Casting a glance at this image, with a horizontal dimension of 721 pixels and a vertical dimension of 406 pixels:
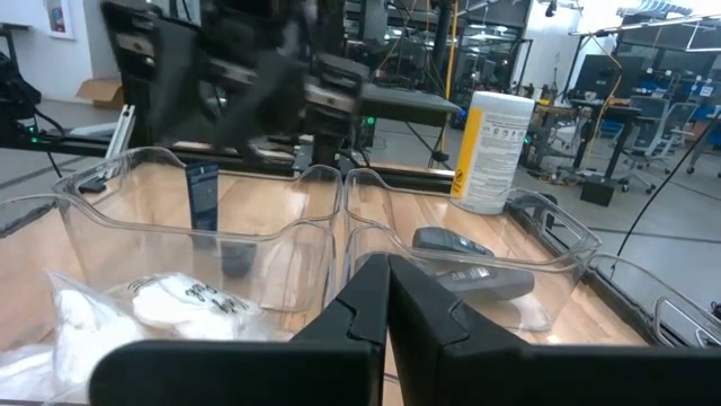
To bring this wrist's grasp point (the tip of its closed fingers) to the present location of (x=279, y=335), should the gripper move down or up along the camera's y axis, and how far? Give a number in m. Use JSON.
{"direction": "down", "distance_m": 0.097}

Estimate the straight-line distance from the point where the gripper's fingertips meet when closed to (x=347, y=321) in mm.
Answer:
46

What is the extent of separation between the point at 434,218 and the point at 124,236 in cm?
47.5

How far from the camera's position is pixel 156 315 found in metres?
0.243

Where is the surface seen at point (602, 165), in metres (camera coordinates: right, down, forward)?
(3.273, -0.564, 4.845)

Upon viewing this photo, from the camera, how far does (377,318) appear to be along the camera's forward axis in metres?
0.067

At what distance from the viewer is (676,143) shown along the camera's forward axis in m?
4.733

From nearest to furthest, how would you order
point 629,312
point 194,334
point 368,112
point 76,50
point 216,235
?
point 194,334, point 216,235, point 629,312, point 368,112, point 76,50

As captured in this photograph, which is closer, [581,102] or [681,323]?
[681,323]

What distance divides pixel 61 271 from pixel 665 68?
6.098 meters

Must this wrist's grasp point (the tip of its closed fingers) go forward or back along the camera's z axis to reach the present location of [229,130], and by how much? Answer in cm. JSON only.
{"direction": "forward", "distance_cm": 13.2}

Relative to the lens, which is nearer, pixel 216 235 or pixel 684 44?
pixel 216 235

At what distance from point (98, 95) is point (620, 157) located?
21.558 ft

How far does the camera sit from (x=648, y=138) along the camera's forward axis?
15.635ft

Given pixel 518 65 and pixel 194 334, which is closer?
pixel 194 334

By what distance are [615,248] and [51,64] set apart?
6143 mm

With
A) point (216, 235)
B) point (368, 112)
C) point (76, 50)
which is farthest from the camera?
point (76, 50)

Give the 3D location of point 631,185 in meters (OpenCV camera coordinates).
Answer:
(3.672, -0.293, 4.845)

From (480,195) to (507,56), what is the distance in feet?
14.647

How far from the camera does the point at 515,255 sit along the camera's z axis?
1.788 ft

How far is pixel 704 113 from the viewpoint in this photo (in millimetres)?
4588

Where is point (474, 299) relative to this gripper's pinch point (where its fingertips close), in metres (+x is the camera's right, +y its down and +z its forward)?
(0.104, 0.072, 0.247)

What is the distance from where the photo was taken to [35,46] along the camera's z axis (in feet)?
13.400

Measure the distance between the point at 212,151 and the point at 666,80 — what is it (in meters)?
5.807

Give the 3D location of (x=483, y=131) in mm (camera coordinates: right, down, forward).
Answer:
(223, -135, 646)

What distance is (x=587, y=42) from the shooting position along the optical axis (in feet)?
14.602

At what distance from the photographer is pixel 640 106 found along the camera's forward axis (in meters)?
4.617
